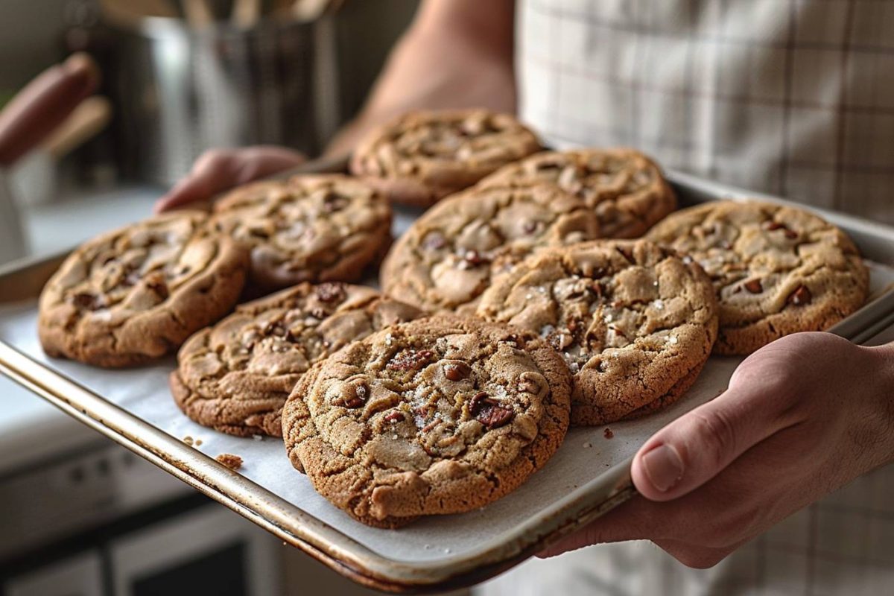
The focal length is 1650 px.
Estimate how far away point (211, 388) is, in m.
0.664
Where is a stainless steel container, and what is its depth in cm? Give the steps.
Location: (220, 91)
Edge pixels: (119, 107), (335, 71)
Apparent span = √((335 − 119)² + (107 − 71)²) = 219 px
Actual span ≈ 15.4 cm
Depth = focal length × actual span ÷ apparent span = 1650 × 15.4 ÷ 219 = 116.0 cm
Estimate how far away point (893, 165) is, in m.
0.775
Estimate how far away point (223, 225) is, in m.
0.770
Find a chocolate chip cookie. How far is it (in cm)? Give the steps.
Location: (428, 418)
Edge pixels: (287, 451), (569, 384)
Apparent span = √((569 − 287)² + (451 − 384)²) = 290 px
Actual span ≈ 10.8 cm
Depth = focal length × actual span ÷ apparent span = 1650 × 10.8 ÷ 290 = 61.4 cm
